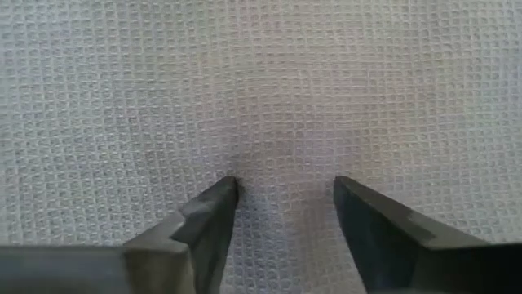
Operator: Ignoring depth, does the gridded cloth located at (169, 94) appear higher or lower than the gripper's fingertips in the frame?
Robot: higher
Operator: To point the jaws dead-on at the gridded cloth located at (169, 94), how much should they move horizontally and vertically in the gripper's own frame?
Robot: 4.8 cm left; 3.8 cm up
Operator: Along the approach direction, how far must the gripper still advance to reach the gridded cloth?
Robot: 1.3 cm
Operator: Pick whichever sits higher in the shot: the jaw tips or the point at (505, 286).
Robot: the jaw tips
